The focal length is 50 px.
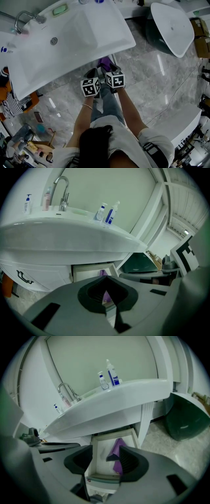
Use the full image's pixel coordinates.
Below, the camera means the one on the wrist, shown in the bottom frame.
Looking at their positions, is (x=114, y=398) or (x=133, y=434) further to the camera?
(x=133, y=434)

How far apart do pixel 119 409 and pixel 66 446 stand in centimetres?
13.4

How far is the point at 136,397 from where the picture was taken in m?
0.08

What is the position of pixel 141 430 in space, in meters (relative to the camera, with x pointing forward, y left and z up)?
(0.203, -0.170, -0.049)

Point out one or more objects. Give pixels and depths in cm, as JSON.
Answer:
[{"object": "white drawer", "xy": [113, 434], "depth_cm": 26.7}]

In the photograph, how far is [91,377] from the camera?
20.97 inches

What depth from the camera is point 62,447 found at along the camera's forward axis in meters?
0.07

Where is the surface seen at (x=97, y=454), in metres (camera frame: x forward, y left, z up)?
(0.270, 0.050, -0.207)

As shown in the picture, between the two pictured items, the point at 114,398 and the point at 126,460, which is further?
the point at 114,398

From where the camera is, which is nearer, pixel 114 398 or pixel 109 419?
pixel 114 398

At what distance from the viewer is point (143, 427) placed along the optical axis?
190mm

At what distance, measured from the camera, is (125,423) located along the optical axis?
0.18m

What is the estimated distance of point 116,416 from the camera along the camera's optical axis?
157 millimetres

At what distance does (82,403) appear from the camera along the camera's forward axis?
0.300 feet

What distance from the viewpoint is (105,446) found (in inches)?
11.41

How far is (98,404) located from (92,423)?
9.8cm

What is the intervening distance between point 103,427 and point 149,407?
0.580 feet

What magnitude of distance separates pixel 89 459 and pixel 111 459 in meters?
0.17
